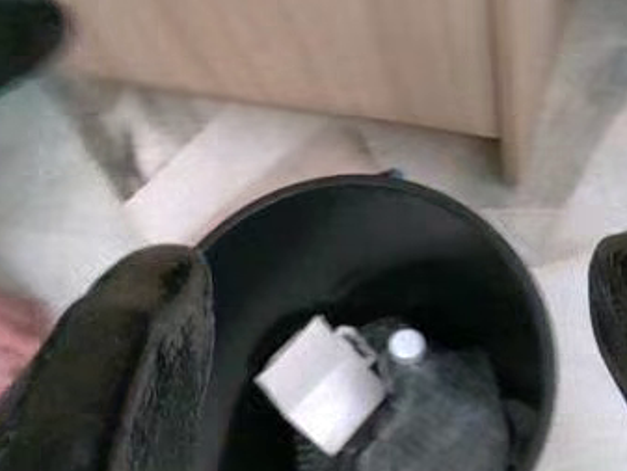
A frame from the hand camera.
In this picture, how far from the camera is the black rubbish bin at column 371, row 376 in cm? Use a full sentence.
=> The z-distance from the camera to the black rubbish bin at column 371, row 376 is 62.4 centimetres.
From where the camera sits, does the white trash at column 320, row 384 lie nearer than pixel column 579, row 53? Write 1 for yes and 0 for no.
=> 1
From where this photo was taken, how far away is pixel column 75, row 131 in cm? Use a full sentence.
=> The estimated depth of pixel column 75, row 131 from the camera is 102.6 centimetres.
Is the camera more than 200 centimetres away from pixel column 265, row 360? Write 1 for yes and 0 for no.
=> 0
